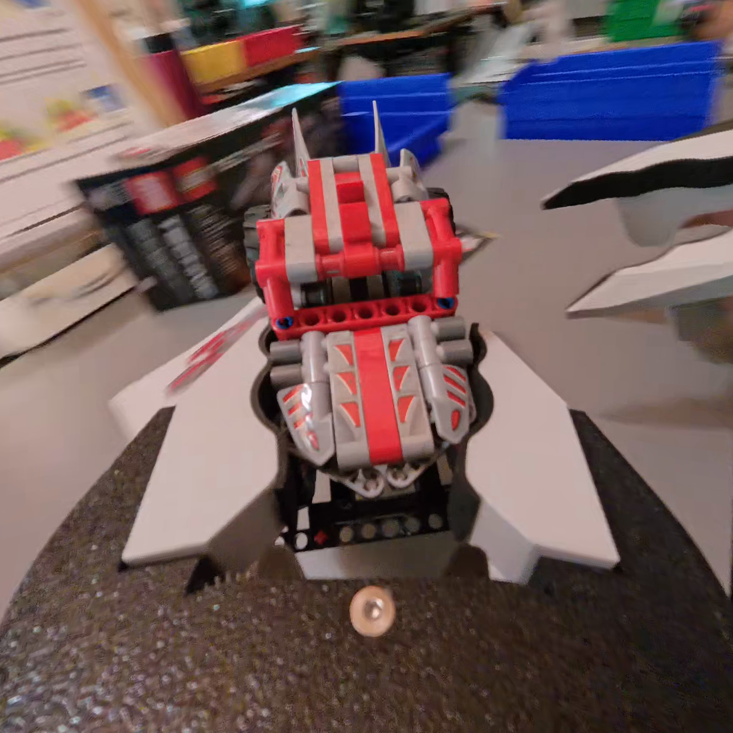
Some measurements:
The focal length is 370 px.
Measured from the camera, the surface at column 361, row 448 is nine centimetres away.
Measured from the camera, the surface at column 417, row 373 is ten centimetres away.
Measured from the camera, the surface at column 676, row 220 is twenty-one centimetres away.
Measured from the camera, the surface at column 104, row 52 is thirty-nine centimetres away.
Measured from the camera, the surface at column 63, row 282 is forty-nine centimetres away.
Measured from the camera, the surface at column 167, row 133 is thirty-eight centimetres away.
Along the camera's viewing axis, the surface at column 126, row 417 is thirty centimetres out.
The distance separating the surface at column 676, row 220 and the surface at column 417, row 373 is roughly twenty-two centimetres.
